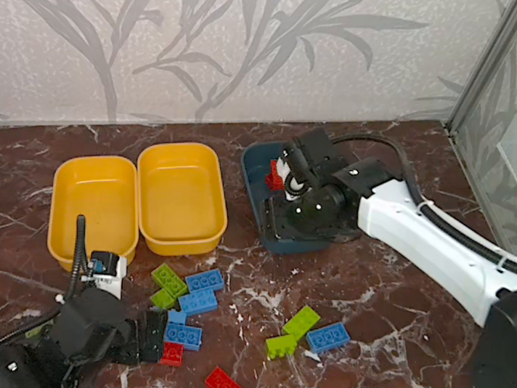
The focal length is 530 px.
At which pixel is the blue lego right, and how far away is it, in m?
(327, 337), 0.894 m
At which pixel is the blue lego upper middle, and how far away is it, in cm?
(196, 301), 93.9 cm
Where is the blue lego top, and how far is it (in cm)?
(206, 280), 95.6 cm
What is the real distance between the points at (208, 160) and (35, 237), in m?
0.376
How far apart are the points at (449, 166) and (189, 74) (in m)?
0.601
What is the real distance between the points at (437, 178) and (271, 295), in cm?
47.1
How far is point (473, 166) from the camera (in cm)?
121.4
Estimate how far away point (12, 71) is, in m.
1.156
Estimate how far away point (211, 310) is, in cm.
94.0
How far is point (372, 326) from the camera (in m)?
0.932
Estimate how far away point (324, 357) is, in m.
0.892
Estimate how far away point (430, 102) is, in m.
1.233
